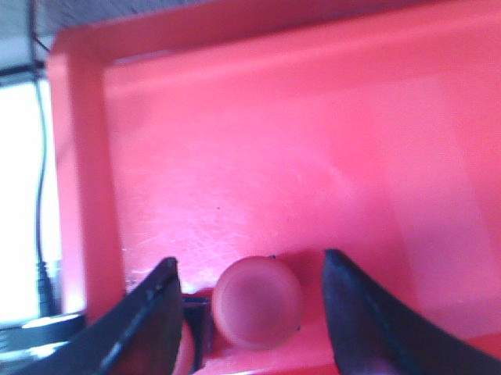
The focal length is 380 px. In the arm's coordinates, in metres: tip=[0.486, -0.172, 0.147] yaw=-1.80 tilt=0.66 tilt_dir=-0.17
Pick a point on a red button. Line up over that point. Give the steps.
Red button: pixel (258, 301)
Spot straight below the gripper: (263, 287)
Offset right in the image ≈ -0.002 m
Offset up in the image ≈ -0.005 m
Image right, in the arm's axes = (cos(yaw), sin(yaw)) = (cos(-1.80), sin(-1.80)) = (-0.227, -0.974)
Image up, in the arm's axes = (-sin(yaw), cos(yaw)) = (0.974, -0.227)
Move = offset right × image right + offset up × image up = -0.002 × (-0.227, -0.974) + (-0.005) × (0.974, -0.227) = (-0.004, 0.003) m
New position = tip + move = (0.486, -0.172) + (-0.004, 0.003) = (0.482, -0.169) m
Distance to move = √((-0.004)² + 0.003²) = 0.005 m
Lined up before moving (within 0.02 m)? 0.005 < 0.02, so yes
